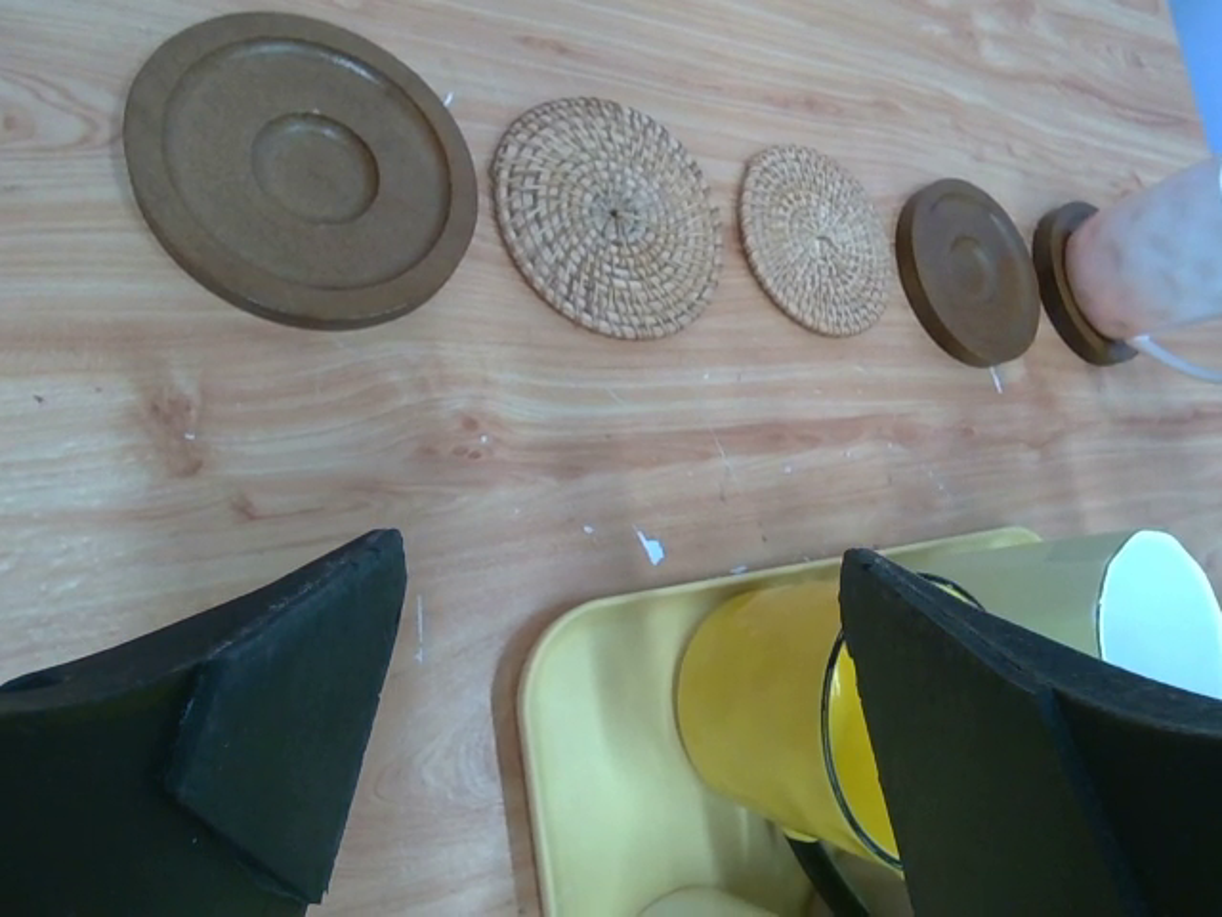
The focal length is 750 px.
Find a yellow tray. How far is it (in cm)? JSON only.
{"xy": [631, 830], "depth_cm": 26.1}
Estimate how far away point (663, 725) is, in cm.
27.6
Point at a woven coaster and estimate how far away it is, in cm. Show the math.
Position in the image: (608, 224)
Edges: (568, 100), (647, 337)
Apparent size = √((647 − 568)² + (337 − 100)²) = 250 px
True size ≈ 10.5 cm
Depth = focal length × true size ÷ apparent size = 750 × 10.5 ÷ 250 = 31.5 cm
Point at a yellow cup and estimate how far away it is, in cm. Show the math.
Position in the image: (774, 734)
Edges: (744, 595), (799, 839)
Apparent size = √((799 − 744)² + (839 − 595)²) = 250 px
True size ≈ 8.3 cm
Depth = focal length × true size ÷ apparent size = 750 × 8.3 ÷ 250 = 24.9 cm
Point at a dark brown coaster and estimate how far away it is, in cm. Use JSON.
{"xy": [302, 172], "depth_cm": 24.7}
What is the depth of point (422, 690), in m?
0.240
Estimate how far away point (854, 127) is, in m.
0.403
